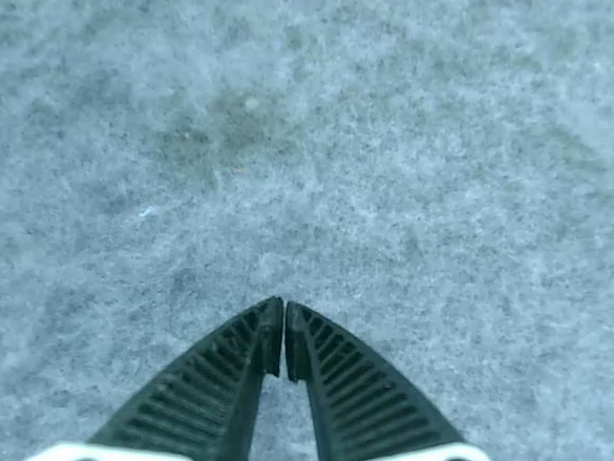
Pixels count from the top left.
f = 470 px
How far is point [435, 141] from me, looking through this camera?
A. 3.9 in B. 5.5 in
B.
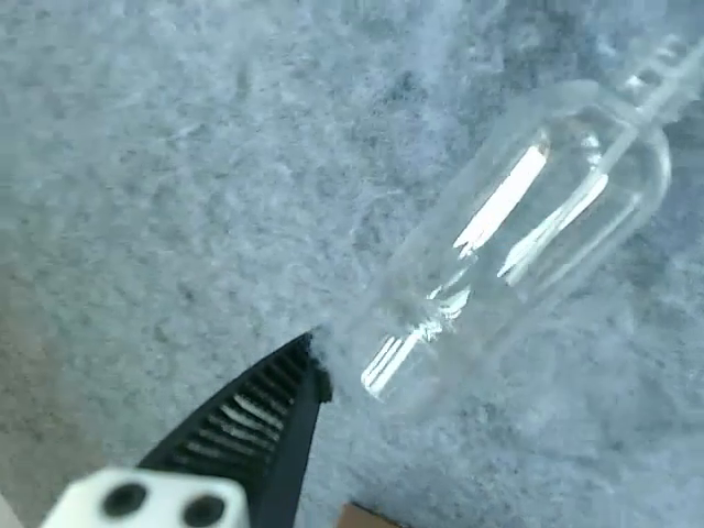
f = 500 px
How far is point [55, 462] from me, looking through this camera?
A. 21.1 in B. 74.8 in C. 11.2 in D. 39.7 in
C.
